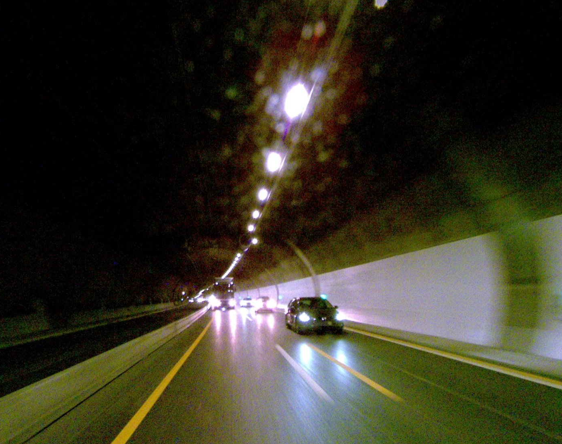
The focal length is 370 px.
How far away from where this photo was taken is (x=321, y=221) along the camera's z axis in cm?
2068

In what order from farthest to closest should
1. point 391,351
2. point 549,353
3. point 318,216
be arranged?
point 318,216 > point 391,351 > point 549,353

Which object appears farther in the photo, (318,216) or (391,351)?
(318,216)

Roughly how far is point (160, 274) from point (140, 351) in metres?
40.6

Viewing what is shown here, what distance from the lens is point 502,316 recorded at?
10.0m

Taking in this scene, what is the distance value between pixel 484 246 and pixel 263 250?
30.0 meters

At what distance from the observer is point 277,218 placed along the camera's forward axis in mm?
25583

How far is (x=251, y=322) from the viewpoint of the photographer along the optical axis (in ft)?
70.2

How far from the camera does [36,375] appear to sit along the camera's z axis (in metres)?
7.16

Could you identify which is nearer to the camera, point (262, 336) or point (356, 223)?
point (262, 336)

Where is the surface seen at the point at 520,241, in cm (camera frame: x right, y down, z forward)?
(552, 54, 955)

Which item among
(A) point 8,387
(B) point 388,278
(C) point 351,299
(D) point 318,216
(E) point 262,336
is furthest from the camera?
(C) point 351,299

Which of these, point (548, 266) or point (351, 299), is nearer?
point (548, 266)

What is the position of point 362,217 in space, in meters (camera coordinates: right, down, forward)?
(3.25, -0.11, 16.30)

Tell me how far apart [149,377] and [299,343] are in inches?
240

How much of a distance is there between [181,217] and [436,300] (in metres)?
20.8

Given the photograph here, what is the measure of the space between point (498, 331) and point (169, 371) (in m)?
8.42

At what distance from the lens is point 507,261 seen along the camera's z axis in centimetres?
1004

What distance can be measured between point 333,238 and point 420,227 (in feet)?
25.9

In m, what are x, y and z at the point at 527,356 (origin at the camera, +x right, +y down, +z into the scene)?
(5.61, 3.11, 8.82)

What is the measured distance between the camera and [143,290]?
40615 mm

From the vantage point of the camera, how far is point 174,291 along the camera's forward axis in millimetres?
70477

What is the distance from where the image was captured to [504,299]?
10.1m
